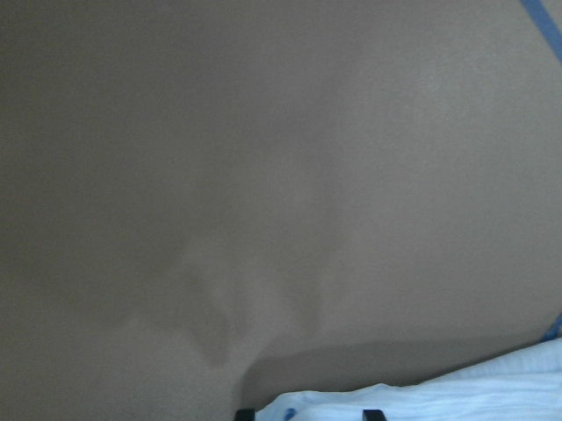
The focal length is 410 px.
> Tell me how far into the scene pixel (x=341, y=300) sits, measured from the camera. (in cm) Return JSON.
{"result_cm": 18.6}
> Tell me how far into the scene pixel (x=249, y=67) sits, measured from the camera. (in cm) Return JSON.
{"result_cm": 16.3}
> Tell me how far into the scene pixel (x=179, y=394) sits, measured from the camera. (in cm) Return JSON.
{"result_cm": 17.3}
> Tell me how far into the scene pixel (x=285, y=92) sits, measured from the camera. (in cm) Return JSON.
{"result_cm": 16.8}
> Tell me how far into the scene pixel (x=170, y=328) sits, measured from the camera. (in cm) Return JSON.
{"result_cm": 16.8}
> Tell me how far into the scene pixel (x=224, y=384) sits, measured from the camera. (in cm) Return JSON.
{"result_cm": 17.7}
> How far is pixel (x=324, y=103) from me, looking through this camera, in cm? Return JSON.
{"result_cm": 17.2}
